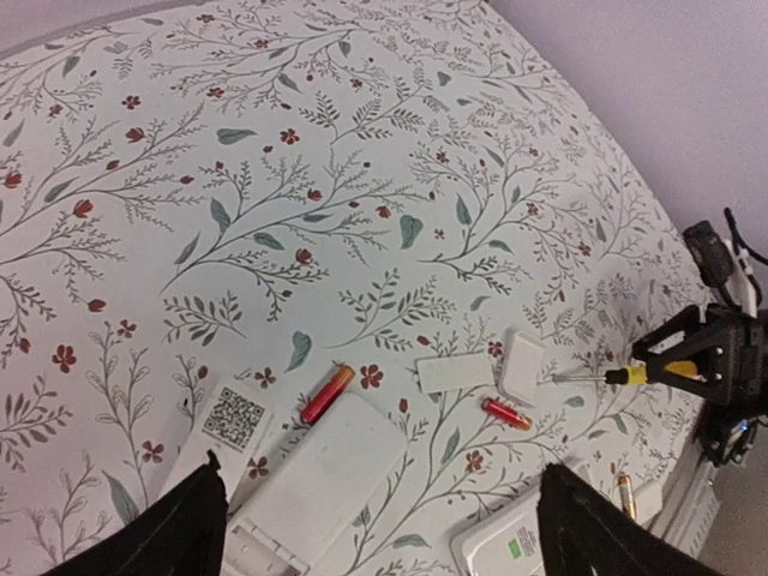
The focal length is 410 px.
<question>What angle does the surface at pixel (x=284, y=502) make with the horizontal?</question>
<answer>Roughly 2°</answer>
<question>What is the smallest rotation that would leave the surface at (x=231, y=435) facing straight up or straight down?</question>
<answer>Roughly 1°</answer>
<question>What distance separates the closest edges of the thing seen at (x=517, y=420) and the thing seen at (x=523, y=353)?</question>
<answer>Roughly 1.0 cm</answer>
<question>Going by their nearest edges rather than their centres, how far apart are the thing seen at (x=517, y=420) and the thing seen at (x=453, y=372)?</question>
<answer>Roughly 1.2 cm</answer>
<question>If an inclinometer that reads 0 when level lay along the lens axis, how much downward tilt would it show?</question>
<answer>Roughly 59°</answer>
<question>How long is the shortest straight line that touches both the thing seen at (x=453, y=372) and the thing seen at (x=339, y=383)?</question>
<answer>Roughly 4.9 cm</answer>
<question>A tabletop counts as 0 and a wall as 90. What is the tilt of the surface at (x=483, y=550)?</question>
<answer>Roughly 5°</answer>
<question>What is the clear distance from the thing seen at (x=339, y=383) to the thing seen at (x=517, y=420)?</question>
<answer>Roughly 9.8 cm</answer>
